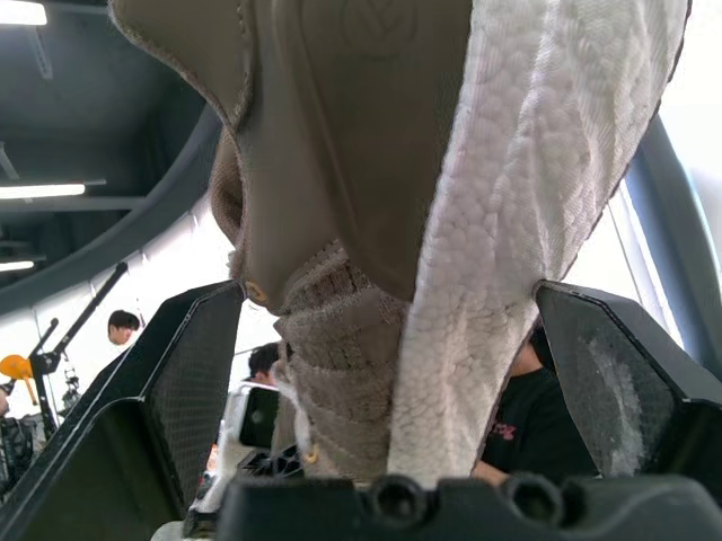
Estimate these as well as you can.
Depth to the spot at column 587, row 185, please. (Unit: centimetres)
10.0
Quick one: depth of the spot at column 617, row 404 in centimetres?
7.3
Say whether the spot at column 148, row 470 is located less than 20 cm from the camera that shot this. (yes/no)
yes
What's the depth of the spot at column 492, row 281 in this frame in centimetres?
9.6
Compare the depth of the spot at column 77, row 448 and the spot at column 521, row 41; which is closer to the camera?
spot at column 77, row 448
Let me know the depth of the spot at column 192, row 326. (Unit: centimetres)
7.6
